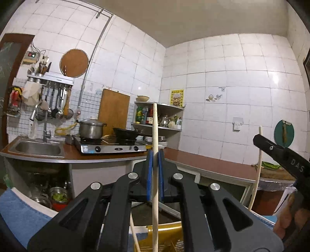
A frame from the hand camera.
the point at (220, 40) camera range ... 1.410 m
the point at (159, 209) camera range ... 1.190 m
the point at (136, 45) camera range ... 1.669 m
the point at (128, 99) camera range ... 1.662 m
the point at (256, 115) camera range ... 1.077 m
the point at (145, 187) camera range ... 0.071 m
